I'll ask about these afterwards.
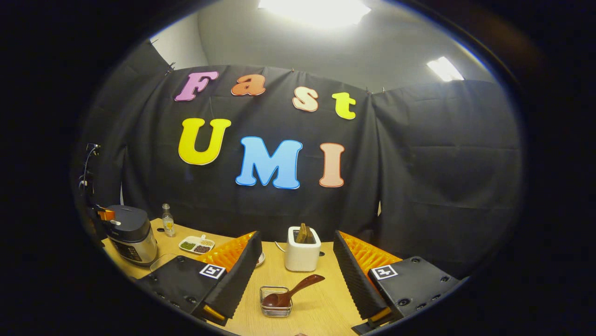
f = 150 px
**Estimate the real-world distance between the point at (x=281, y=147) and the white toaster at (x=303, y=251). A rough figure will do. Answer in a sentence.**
My estimate is 641 millimetres.

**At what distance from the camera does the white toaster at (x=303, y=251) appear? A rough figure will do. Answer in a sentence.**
The depth is 455 millimetres.

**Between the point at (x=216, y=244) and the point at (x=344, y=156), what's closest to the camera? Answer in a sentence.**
Pretty sure it's the point at (x=216, y=244).

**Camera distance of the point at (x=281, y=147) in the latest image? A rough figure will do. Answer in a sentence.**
The point at (x=281, y=147) in the latest image sits about 864 millimetres away.

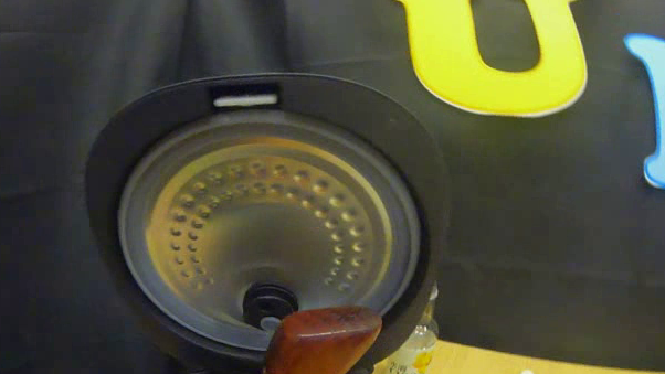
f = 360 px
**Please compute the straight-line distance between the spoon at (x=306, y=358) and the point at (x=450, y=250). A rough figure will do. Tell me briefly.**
Roughly 561 millimetres in a straight line.

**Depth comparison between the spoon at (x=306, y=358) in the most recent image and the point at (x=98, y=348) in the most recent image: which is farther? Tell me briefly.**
the point at (x=98, y=348) in the most recent image

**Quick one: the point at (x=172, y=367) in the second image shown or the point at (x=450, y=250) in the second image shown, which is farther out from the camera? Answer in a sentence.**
The point at (x=172, y=367) in the second image shown is deeper.

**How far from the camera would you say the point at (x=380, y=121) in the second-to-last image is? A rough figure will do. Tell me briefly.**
Looks like 1000 millimetres.

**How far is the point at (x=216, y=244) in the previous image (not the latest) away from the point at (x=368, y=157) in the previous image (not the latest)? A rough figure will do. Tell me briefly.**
approx 1108 millimetres

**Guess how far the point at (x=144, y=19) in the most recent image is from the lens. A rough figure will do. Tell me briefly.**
745 millimetres from the camera.

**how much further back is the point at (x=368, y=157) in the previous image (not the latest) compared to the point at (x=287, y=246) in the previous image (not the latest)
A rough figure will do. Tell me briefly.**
Close to 441 millimetres.

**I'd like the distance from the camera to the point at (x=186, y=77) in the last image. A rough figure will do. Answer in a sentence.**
The point at (x=186, y=77) in the last image sits about 838 millimetres away.

